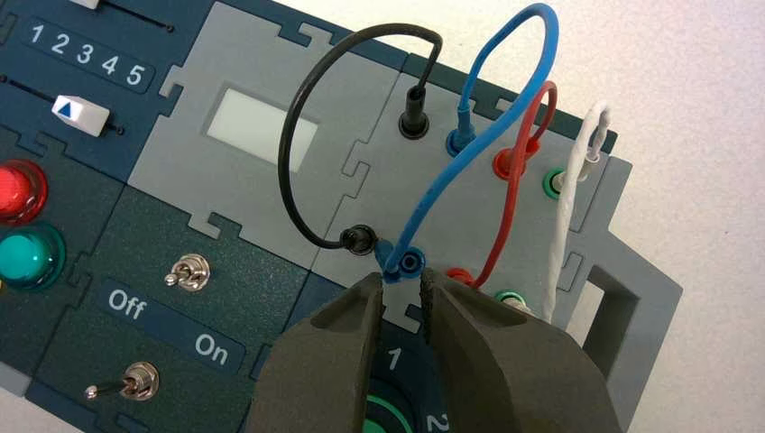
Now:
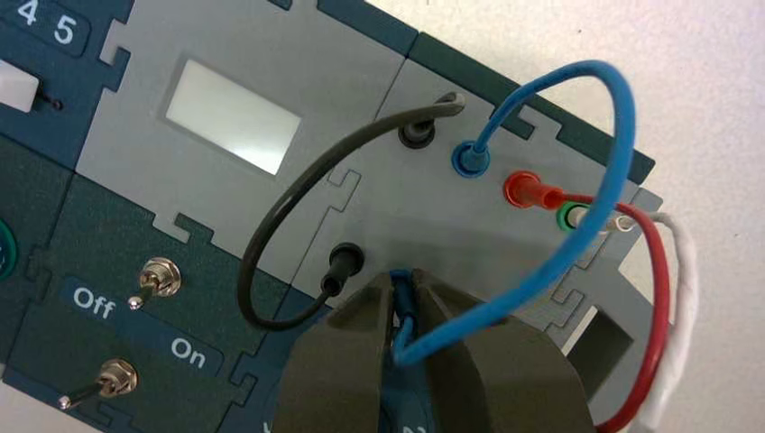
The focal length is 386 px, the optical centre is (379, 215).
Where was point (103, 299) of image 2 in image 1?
[136, 299]
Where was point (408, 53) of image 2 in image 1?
[401, 69]
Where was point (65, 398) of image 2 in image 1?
[92, 387]
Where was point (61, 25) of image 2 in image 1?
[133, 72]
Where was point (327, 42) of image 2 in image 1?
[337, 67]
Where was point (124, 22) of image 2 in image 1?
[181, 66]
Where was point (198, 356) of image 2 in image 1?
[221, 352]
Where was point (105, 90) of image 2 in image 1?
[160, 117]
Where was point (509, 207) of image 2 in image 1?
[499, 181]
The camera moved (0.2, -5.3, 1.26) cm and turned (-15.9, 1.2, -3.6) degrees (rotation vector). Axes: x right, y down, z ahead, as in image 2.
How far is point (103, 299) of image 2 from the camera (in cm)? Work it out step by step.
In image 1: (136, 299)
Lens distortion: small
With the camera's turn undone = (136, 299) rotated by (15.9, -1.2, 3.6) degrees = (127, 175)
Disparity in y = 175 - 299 = -124 px
Pixels from centre = 175 - 215 = -40 px
Depth = (focal length · move down - pixels from centre · move ahead) / disparity = (386 · (-5.3) - (-40) · 1.26) / (-124) = (-2045.8 - (-50.4)) / (-124) = -1995.4 / (-124) = 16.1 cm
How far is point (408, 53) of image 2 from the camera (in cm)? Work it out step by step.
In image 1: (401, 69)
Lens distortion: small
With the camera's turn undone = (401, 69) rotated by (15.9, -1.2, 3.6) degrees = (410, -70)
Disparity in y = -70 - 53 = -123 px
Pixels from centre = -70 - 215 = -285 px
Depth = (focal length · move down - pixels from centre · move ahead) / disparity = (386 · (-5.3) - (-285) · 1.26) / (-123) = (-2045.8 - (-359.1)) / (-123) = -1686.7 / (-123) = 13.7 cm
